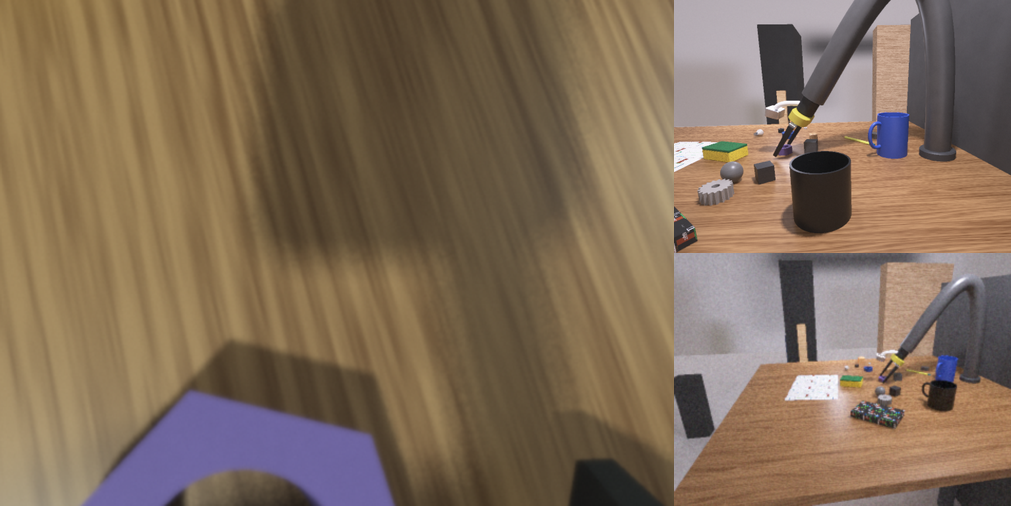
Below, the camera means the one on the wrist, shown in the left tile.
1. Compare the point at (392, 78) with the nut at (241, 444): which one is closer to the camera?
the nut at (241, 444)
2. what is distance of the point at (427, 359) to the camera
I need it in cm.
10.9cm
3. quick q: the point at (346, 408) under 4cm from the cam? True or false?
false
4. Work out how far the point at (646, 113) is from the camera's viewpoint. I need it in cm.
12.6cm
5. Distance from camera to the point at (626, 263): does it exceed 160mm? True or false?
false
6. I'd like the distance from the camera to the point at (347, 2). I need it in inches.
4.7in
